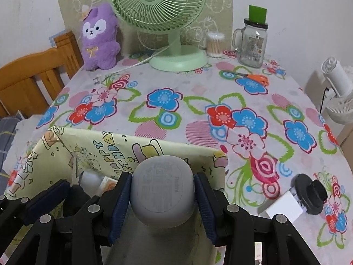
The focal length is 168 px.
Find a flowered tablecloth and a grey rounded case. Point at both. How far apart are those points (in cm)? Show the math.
Flowered tablecloth: pixel (191, 100), depth ≈ 32.9 cm
Grey rounded case: pixel (163, 193), depth ≈ 10.1 cm
Gap in the image plane ≈ 11.9 cm
Depth gap = 32.9 - 10.1 = 22.8 cm
Straight-line distance = sqrt(gap in the image plane^2 + depth gap^2) = sqrt(11.9^2 + 22.8^2) = 25.7 cm
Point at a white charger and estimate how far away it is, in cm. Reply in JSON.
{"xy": [284, 206], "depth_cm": 14.8}
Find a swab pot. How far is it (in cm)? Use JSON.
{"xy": [214, 44], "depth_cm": 44.0}
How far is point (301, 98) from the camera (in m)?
0.31
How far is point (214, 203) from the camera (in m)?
0.08
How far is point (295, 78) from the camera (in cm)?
55.2
